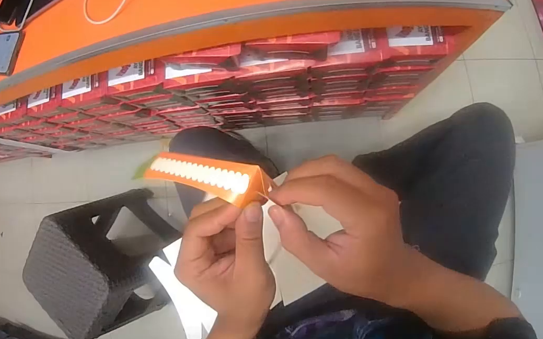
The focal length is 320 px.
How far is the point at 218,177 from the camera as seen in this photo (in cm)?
25.7

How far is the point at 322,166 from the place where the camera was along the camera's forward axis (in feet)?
0.812

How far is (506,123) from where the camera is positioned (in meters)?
0.510

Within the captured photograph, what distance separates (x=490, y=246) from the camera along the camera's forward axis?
1.468 feet

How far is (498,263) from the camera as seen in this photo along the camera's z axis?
925 millimetres

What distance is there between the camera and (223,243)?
296mm

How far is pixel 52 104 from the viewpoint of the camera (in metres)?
0.527

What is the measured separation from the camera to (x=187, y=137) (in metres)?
0.646
